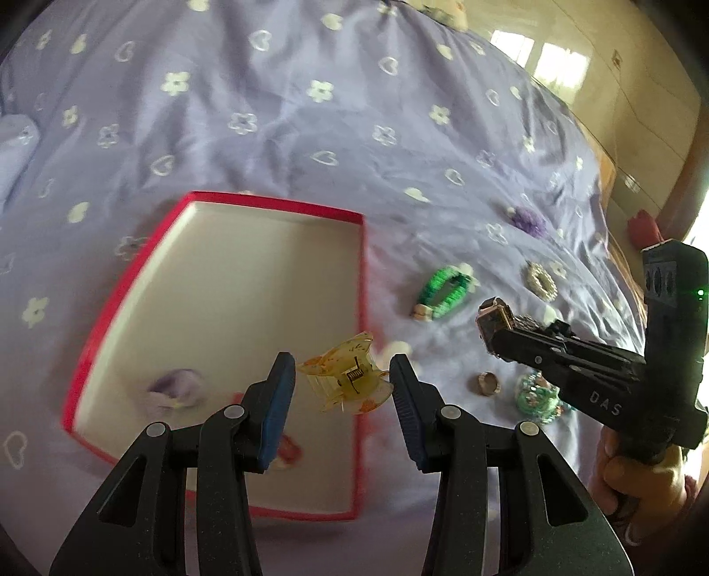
Who is nearer to the camera, the point at 506,165 or the point at 299,150? Tell me briefly. The point at 299,150 is nearer the lens.
closest to cam between the point at 547,257 and the point at 318,415? Tell me briefly. The nearer one is the point at 318,415.
I'm wondering how far the point at 506,165 is from the point at 299,150. Tell me briefly. They're about 46.2 cm apart.
How far into the scene is the point at 419,346, counting from the camera? Tell me briefly. The point at 419,346 sits about 23.0 cm away.
How far off is the point at 419,346 from the point at 442,366? Tell me briefly. About 2.7 cm, straight-line.
Check: the point at 442,366 nearer than 29 cm to camera? Answer yes or no. yes
How much distance separates the camera from the point at 330,299? Tell me briefly. The depth is 24.7 cm.
